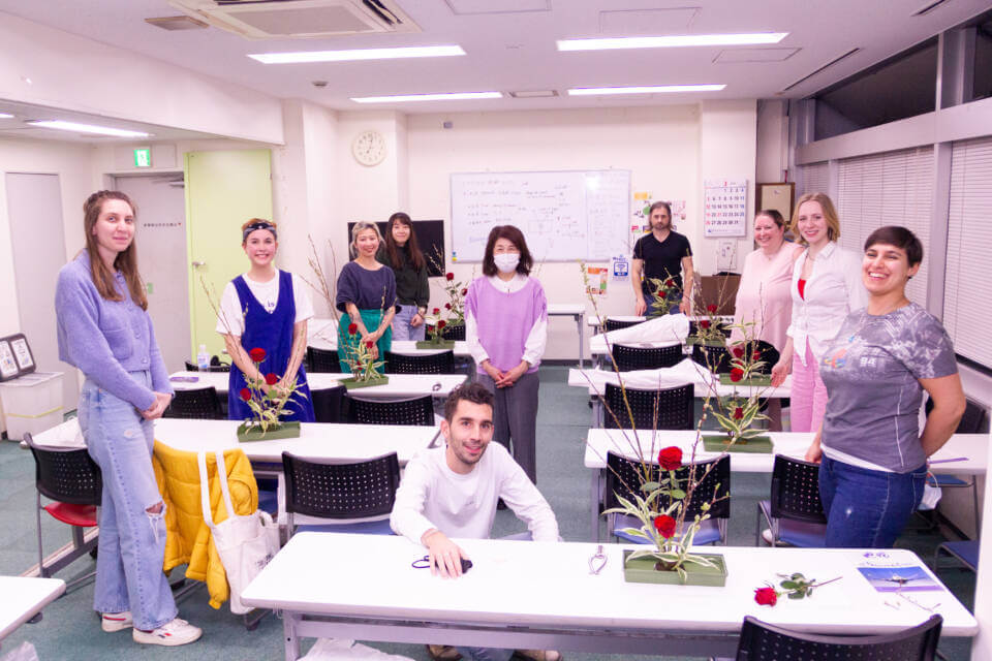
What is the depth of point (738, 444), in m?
3.162
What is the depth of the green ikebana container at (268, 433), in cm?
339.5
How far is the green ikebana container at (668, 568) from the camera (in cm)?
199.1
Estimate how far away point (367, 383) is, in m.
4.332
